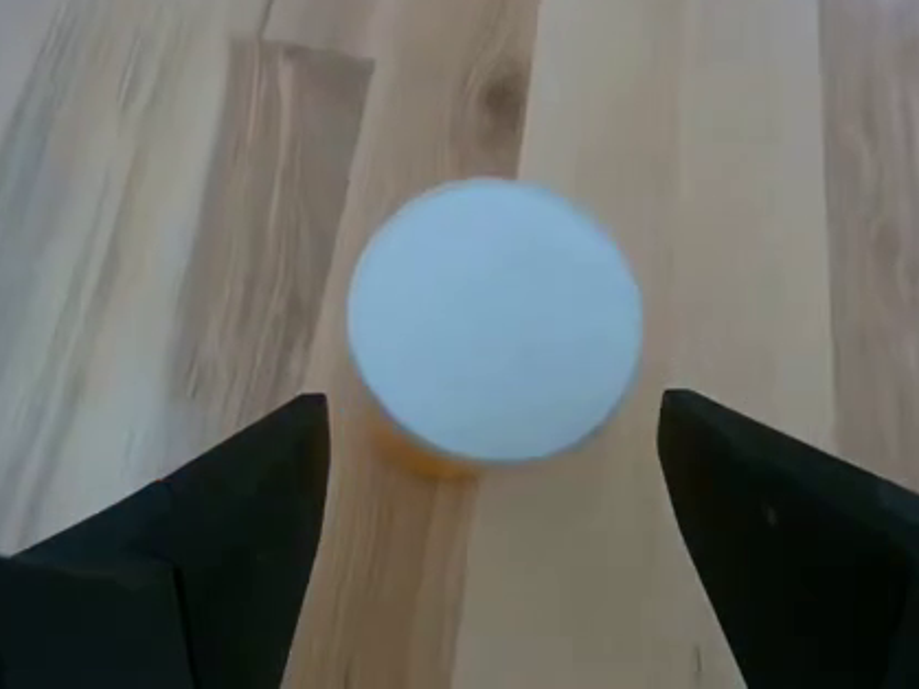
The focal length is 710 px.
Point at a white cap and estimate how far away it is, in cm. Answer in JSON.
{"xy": [492, 290], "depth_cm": 11.6}
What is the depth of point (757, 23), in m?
0.227
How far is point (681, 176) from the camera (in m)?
0.204
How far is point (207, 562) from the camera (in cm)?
6.5
